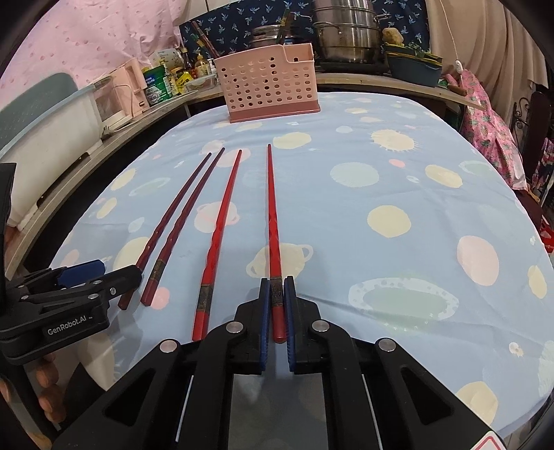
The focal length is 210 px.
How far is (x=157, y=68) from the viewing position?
2.002 feet

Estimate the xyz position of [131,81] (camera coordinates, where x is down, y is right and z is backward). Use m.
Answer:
(-0.570, -0.556, -0.508)

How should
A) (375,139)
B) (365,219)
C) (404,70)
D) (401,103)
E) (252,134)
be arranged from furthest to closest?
(404,70) > (401,103) > (252,134) > (375,139) > (365,219)

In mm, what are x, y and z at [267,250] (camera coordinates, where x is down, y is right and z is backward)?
(13, -8, -152)

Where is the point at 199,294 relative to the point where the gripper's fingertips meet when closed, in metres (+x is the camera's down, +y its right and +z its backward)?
(0.005, -0.053, -0.002)

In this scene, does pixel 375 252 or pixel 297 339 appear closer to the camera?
pixel 297 339

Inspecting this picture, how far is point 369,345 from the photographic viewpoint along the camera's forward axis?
0.217 feet

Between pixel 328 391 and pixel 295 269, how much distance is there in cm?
9.1

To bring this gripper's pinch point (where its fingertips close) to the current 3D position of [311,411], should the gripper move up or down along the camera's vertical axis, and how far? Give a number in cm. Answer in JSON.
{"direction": "down", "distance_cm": 5.0}

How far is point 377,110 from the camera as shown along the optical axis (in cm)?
33.4

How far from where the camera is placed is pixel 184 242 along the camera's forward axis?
0.565ft

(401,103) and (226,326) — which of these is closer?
(226,326)

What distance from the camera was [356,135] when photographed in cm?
25.8

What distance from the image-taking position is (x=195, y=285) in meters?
0.140

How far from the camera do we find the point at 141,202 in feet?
0.781

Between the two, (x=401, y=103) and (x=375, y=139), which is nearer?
(x=375, y=139)

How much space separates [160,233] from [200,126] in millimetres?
350

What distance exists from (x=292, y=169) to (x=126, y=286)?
0.192m

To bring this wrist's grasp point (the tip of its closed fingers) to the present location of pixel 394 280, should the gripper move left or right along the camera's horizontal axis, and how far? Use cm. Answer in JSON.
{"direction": "right", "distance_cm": 7.1}

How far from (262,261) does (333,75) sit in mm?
726

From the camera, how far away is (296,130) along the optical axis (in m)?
0.293

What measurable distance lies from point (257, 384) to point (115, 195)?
13.82 inches

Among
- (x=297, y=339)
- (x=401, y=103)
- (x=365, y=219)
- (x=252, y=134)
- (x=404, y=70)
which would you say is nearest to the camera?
(x=297, y=339)

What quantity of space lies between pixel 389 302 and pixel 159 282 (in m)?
0.162

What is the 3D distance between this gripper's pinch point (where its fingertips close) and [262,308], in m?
0.042

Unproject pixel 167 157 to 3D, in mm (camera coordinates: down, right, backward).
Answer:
(-134, -198, -329)

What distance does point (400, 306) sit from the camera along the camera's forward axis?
10.5 centimetres
